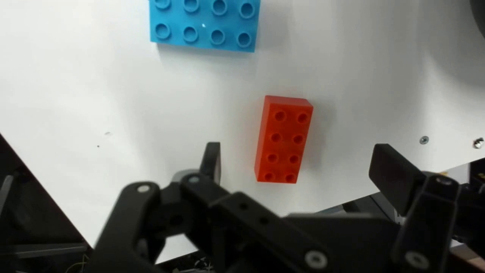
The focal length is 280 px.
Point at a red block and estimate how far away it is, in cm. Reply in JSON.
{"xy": [284, 142], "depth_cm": 20.8}
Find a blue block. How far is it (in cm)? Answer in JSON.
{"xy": [204, 23], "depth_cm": 17.5}
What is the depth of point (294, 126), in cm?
20.4
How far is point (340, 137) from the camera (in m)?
0.23
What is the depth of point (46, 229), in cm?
116.4
